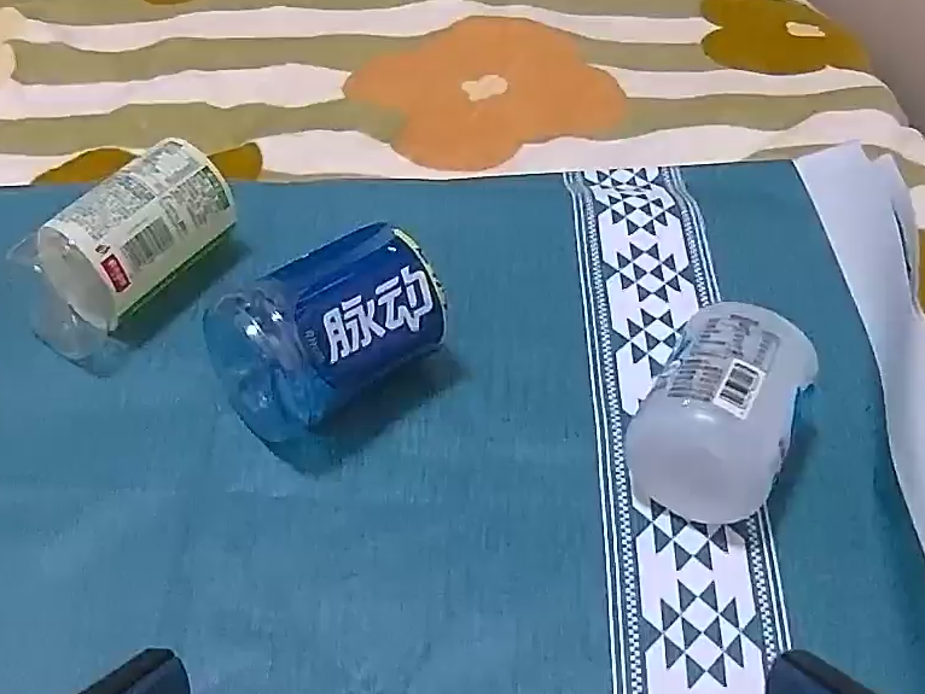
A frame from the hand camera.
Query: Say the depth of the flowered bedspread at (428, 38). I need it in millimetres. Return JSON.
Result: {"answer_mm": 931}
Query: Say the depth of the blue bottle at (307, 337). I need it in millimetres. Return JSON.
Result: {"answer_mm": 337}
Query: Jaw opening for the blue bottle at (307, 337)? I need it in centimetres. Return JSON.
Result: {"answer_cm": 5.9}
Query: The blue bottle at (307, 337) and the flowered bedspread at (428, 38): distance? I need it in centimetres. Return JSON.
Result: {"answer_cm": 72.2}
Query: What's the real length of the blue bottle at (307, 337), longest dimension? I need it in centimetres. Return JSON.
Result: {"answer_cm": 9.9}
